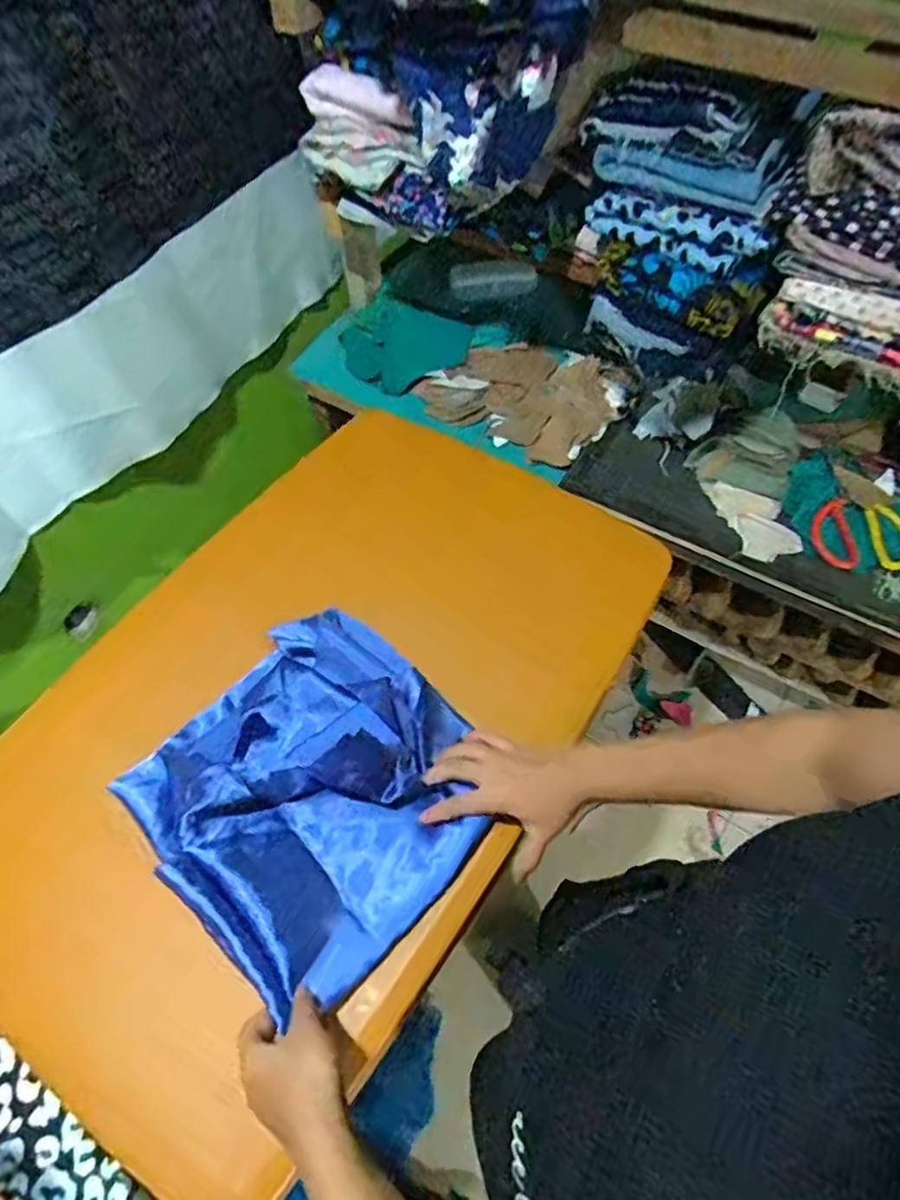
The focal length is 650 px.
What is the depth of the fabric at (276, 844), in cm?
59.3
